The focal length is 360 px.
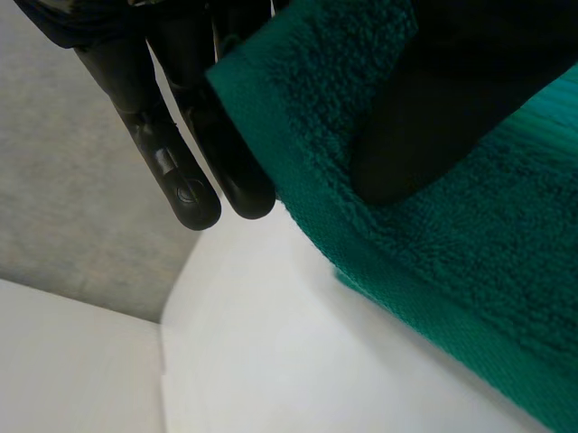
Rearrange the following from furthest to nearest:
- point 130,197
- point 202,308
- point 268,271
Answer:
1. point 130,197
2. point 202,308
3. point 268,271

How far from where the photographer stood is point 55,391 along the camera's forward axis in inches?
15.53

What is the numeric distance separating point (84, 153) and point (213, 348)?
360 mm

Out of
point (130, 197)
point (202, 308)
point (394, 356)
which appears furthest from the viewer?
point (130, 197)

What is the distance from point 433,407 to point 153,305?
565 mm

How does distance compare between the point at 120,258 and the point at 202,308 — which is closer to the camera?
the point at 202,308

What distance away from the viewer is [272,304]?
321 millimetres

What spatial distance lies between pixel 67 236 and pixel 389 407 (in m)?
0.547

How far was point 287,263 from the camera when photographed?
332mm

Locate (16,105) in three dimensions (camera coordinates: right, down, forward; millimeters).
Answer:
(-377, -158, 485)

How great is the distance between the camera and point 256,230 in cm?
42.8

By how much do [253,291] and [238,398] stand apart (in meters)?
0.100

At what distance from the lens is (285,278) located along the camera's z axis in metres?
0.321

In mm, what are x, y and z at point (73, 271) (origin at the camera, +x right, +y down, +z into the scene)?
(-350, 85, 569)

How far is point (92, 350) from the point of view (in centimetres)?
48.3

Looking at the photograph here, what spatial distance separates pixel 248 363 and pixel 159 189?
372 millimetres

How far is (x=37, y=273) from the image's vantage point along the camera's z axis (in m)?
0.549

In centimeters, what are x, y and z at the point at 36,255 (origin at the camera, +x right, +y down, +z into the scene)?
(-39.1, 5.6, 54.2)

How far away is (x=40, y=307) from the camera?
20.35 inches

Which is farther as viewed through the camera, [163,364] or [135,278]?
[135,278]

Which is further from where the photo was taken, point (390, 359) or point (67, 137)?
point (67, 137)

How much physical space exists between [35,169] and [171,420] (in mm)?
400

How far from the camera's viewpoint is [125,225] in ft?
1.906
